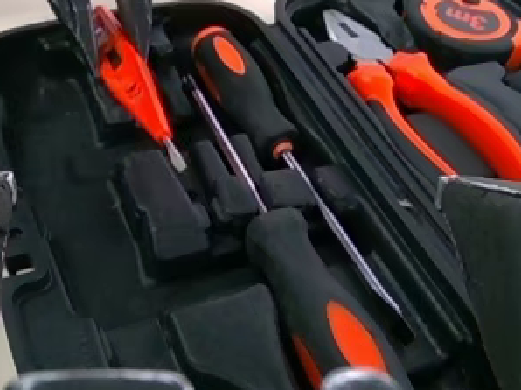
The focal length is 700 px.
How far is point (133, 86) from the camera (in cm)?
28.6
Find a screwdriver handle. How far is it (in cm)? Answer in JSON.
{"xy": [231, 74], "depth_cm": 30.5}
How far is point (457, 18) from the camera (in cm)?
34.6
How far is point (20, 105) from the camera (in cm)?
30.3
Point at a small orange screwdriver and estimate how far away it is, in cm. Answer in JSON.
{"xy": [126, 74], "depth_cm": 29.0}
